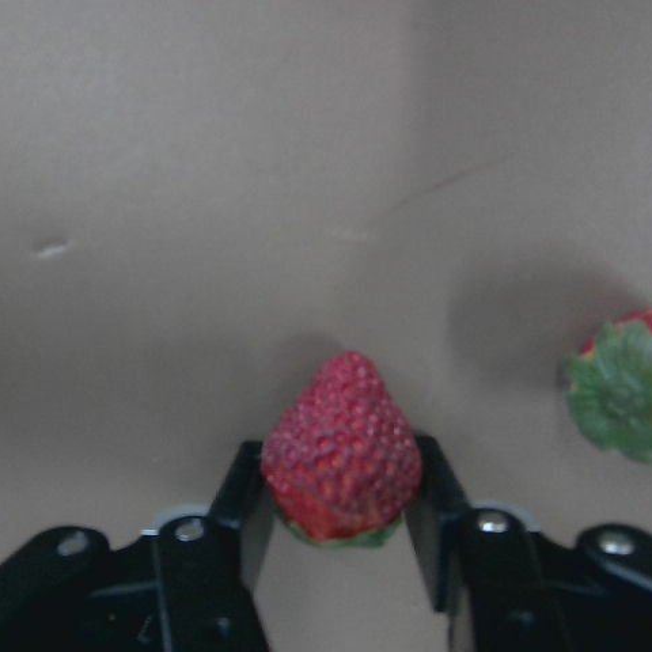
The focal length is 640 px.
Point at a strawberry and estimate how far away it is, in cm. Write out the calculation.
Location: (341, 462)
Edge pixels: (300, 394), (385, 538)
Size in the image = sqrt((385 - 300)**2 + (538 - 394)**2) = 167 px
Physical size ~ 3.3 cm
Distance = focal length * physical size / size in the image = 640 * 3.3 / 167 = 12.6 cm
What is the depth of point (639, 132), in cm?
12.1
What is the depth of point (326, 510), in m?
0.121
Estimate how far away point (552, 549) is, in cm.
11.3
